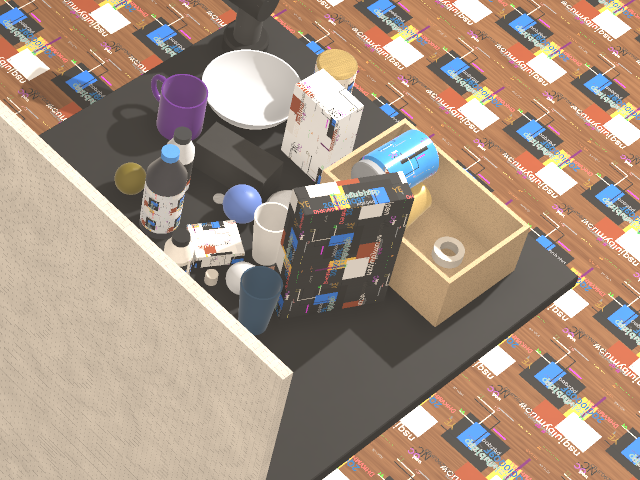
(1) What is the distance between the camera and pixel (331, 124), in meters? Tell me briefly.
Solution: Pixel (331, 124) lies at roughly 3.65 metres from the camera.
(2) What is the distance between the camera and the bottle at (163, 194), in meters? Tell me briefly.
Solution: The bottle at (163, 194) lies at roughly 3.55 metres from the camera.
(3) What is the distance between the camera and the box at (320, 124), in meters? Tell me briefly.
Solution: The box at (320, 124) lies at roughly 3.68 metres from the camera.
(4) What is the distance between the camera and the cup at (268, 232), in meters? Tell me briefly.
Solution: The cup at (268, 232) lies at roughly 3.56 metres from the camera.
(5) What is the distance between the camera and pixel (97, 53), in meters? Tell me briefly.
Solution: Pixel (97, 53) lies at roughly 4.81 metres from the camera.
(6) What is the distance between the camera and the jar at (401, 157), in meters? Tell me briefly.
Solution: The jar at (401, 157) lies at roughly 3.62 metres from the camera.
